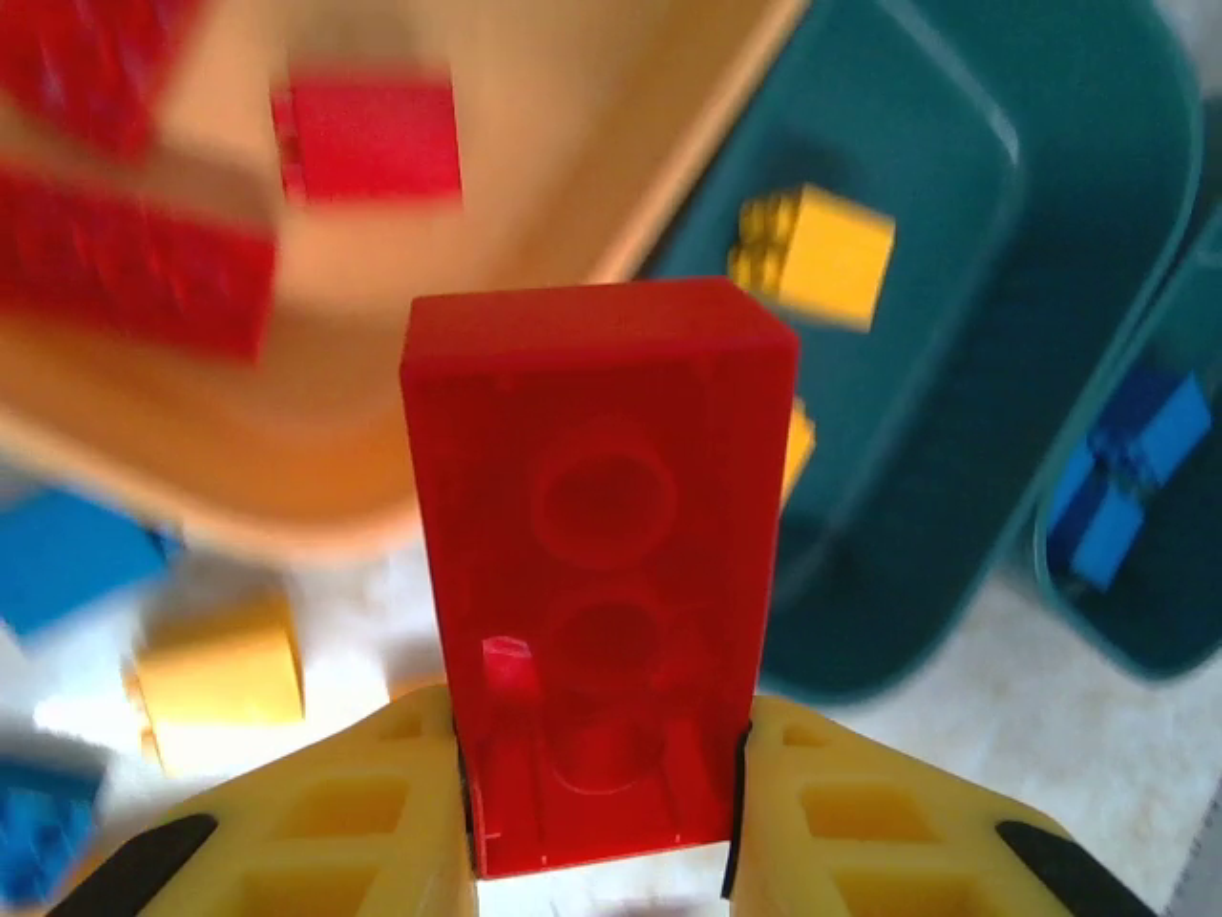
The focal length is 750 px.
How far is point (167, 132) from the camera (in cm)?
19.4
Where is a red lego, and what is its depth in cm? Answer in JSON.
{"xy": [596, 428], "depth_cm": 6.2}
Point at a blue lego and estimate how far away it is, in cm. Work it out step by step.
Position in the image: (69, 553)
Edge pixels: (44, 491), (95, 600)
Span in pixels = sqrt((95 - 44)^2 + (600 - 491)^2) = 120 px
True span: about 3.0 cm
Distance from the camera = focal length * true span / span in pixels = 750 * 3.0 / 120 = 18.8 cm
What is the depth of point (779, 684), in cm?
26.0
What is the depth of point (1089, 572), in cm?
33.4
